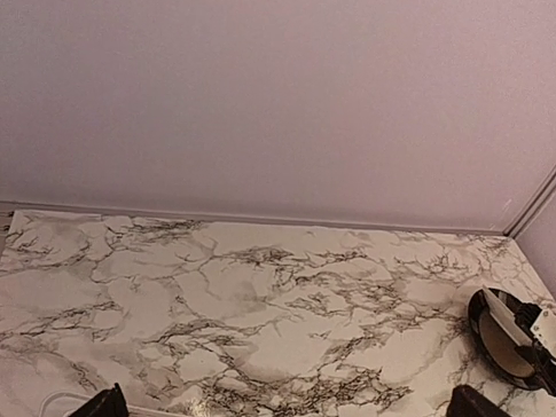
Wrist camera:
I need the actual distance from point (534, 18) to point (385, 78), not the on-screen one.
11.9 inches
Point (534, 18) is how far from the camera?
19.5 inches
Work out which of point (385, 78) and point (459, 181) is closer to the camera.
point (385, 78)
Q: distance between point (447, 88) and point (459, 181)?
9.4 inches
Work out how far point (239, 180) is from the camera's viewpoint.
23.5 inches
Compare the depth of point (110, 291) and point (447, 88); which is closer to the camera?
point (110, 291)
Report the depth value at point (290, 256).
23.8 inches
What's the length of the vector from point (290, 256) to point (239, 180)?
5.6 inches
